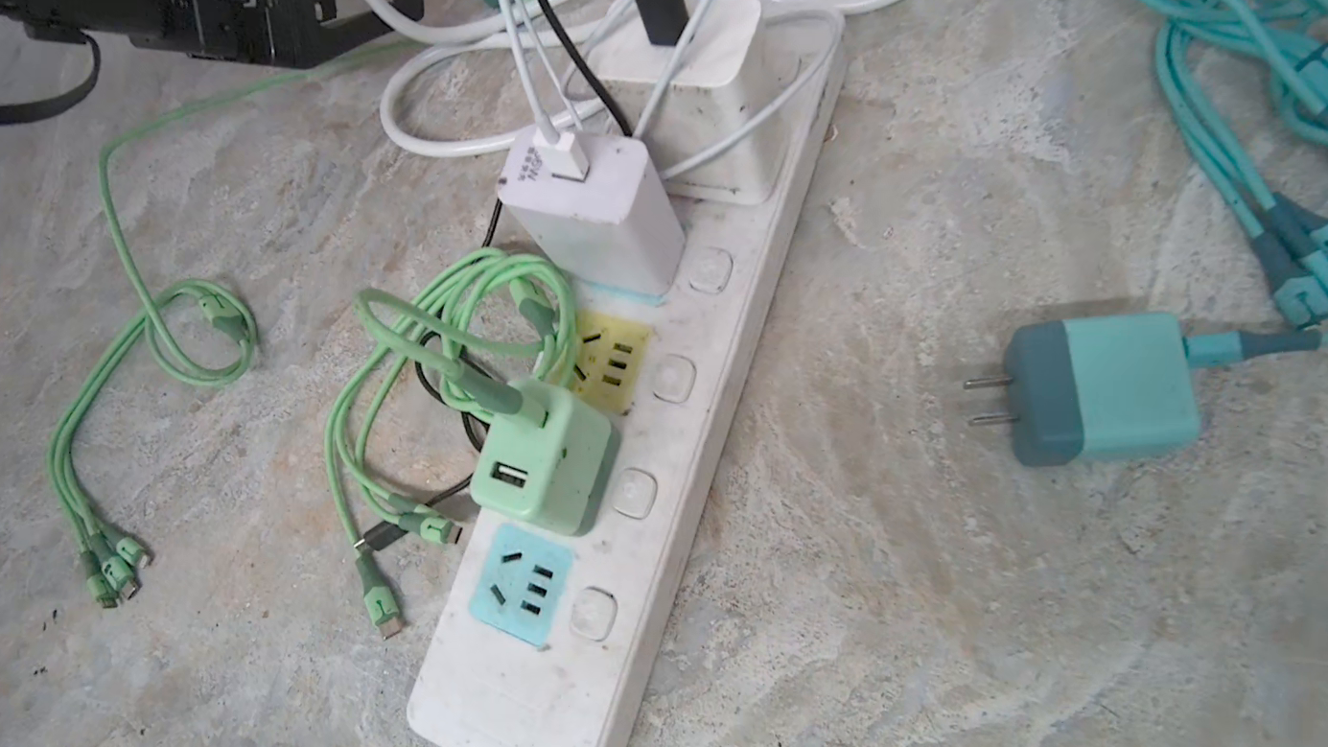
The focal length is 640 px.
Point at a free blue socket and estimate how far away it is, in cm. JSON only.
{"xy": [521, 587], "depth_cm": 23.8}
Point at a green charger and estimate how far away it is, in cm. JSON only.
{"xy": [552, 457], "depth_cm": 19.6}
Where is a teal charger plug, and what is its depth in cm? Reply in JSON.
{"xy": [1099, 385], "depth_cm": 20.1}
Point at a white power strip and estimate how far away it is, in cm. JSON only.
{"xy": [543, 704], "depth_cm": 22.5}
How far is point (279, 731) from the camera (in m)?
0.288
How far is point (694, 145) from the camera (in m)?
0.220
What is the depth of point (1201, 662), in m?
0.199
